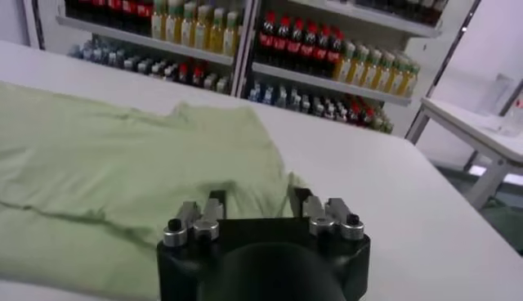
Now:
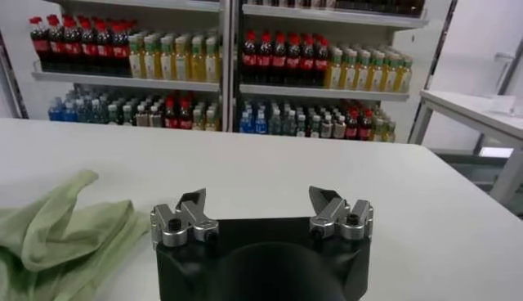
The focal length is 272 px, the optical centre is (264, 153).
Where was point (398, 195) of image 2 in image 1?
[375, 171]
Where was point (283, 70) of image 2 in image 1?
[296, 56]
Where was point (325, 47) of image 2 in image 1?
[340, 40]
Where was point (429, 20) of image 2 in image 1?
[442, 32]
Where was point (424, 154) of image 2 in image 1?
[407, 147]
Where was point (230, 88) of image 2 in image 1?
[243, 65]
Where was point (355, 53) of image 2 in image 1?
[367, 51]
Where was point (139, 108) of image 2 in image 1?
[153, 68]
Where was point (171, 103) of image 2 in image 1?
[184, 69]
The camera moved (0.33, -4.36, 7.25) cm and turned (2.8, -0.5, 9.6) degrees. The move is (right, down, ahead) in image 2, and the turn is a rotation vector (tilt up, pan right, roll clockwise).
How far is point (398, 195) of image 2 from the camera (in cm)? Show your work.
Same point in image 1: (375, 171)
Lens distortion: small
With the camera's turn undone = (375, 171) rotated by (-2.8, 0.5, -9.6) degrees = (381, 165)
Disparity in y = 165 - 195 = -30 px
Pixels from centre = 165 - 153 = 12 px
Depth = (focal length * move down - pixels from centre * move ahead) / disparity = (272 * (-4.36) - 12 * 7.25) / (-30) = (-1185.92 - 87) / (-30) = -1272.92 / (-30) = 42.4 cm
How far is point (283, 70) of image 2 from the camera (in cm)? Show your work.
Same point in image 1: (296, 56)
Lens distortion: small
With the camera's turn undone = (296, 56) rotated by (-2.8, 0.5, -9.6) degrees = (283, 67)
Disparity in y = 67 - 70 = -3 px, too small to triangulate
Depth ~ 134.8 cm
